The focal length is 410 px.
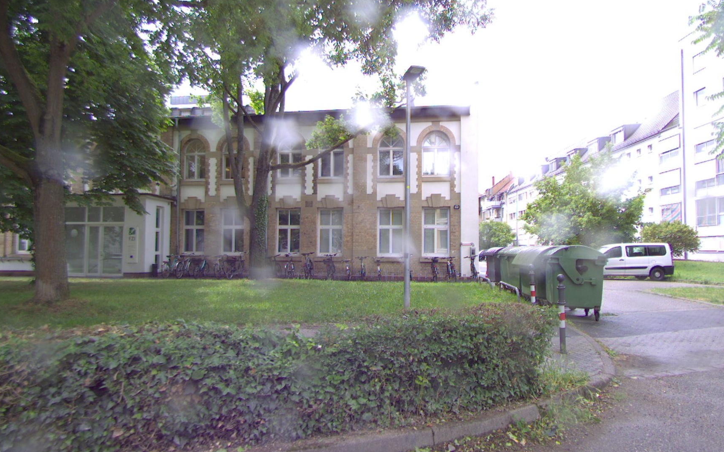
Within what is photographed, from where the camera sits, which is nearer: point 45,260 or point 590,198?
point 45,260

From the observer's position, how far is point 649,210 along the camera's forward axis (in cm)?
4269

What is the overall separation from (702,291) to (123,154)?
1843 cm

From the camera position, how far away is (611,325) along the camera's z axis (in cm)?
767

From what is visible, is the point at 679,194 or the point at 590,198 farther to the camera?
the point at 679,194

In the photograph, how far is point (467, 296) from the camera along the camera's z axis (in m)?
10.2

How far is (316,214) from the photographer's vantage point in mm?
20193

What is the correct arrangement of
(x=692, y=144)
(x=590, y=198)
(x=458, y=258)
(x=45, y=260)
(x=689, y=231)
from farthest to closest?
(x=692, y=144), (x=689, y=231), (x=590, y=198), (x=458, y=258), (x=45, y=260)

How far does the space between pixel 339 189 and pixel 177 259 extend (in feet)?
26.4

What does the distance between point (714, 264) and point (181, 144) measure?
3336cm

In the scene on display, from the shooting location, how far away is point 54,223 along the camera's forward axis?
25.0 ft

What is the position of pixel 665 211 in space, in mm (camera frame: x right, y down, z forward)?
(30015, -1353, 41987)

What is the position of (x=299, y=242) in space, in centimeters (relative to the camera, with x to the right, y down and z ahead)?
(-302, 77, 2006)

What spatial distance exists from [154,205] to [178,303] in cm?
1388

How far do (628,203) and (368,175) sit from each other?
20.0 m

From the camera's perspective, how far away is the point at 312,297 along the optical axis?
9.43 m

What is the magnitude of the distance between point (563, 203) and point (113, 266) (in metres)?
30.2

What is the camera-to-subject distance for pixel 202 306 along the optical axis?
810cm

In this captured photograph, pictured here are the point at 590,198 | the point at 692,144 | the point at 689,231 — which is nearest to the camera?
the point at 590,198

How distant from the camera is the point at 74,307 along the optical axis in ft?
24.0

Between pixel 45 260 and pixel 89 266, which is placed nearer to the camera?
pixel 45 260

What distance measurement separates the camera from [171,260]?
19365mm

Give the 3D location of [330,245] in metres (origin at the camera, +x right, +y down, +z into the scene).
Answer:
(-1.55, 0.94, 20.29)
